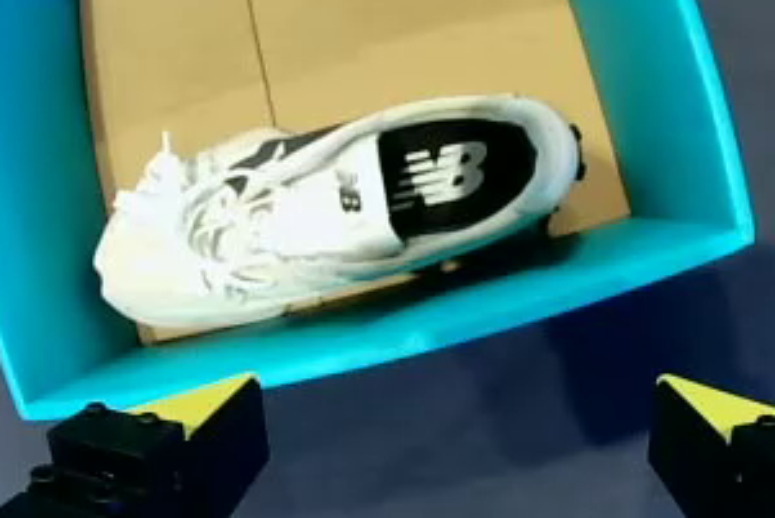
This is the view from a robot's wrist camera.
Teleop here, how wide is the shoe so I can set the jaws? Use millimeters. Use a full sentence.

The true width of the shoe is 70 mm.

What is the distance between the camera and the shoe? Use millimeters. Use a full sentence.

In camera coordinates, the shoe has a depth of 242 mm.

